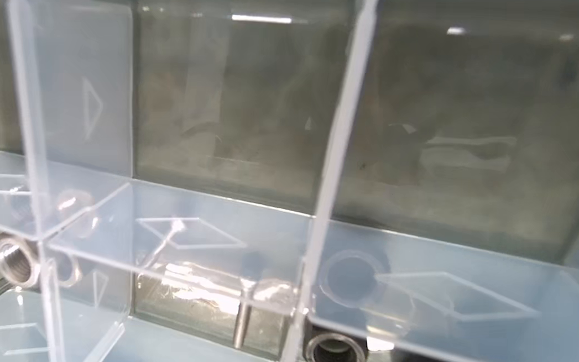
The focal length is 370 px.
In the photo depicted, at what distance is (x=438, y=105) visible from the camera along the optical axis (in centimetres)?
12.8

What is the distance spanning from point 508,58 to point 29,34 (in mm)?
125

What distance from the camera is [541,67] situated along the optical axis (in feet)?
0.406

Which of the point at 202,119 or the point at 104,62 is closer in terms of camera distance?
the point at 104,62

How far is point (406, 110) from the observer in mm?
129

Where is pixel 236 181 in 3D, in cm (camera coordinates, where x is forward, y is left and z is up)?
(14.0, 2.1, -0.1)

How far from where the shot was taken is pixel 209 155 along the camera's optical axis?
0.454 ft

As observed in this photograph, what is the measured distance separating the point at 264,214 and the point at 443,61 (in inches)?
2.67

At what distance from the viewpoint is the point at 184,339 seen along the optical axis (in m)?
0.158

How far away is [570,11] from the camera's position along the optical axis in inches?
4.72

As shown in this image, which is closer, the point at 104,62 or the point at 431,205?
the point at 104,62

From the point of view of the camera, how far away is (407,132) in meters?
0.130

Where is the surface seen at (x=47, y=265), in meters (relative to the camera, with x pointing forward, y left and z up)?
(0.095, 0.071, -0.023)

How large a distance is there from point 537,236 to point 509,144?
29 millimetres

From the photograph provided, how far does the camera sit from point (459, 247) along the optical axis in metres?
0.138

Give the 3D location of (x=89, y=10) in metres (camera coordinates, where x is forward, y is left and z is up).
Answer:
(0.102, 0.059, 0.047)

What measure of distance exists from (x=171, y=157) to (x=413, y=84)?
0.083 metres

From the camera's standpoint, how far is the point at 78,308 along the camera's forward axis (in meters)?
0.117

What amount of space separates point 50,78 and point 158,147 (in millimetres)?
55
